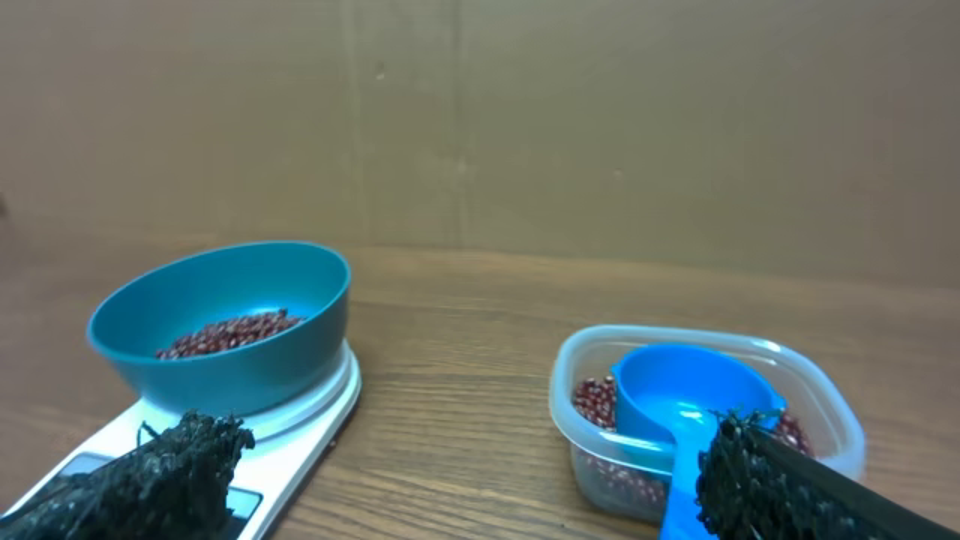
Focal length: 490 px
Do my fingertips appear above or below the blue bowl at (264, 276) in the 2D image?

The fingertips appear below the blue bowl at (264, 276) in the 2D image.

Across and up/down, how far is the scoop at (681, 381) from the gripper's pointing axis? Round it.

Move 13 centimetres right and 13 centimetres down.

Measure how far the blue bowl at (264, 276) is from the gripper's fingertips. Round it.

37 centimetres away.

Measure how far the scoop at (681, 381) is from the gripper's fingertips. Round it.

26 centimetres away.

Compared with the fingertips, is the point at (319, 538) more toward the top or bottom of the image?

The point at (319, 538) is nearer the bottom of the image than the fingertips.

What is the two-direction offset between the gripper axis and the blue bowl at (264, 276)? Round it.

Go 18 centimetres left and 11 centimetres down.

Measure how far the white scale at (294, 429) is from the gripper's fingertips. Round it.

27 centimetres away.

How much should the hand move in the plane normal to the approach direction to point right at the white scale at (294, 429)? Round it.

It's 12 centimetres left and 16 centimetres down.

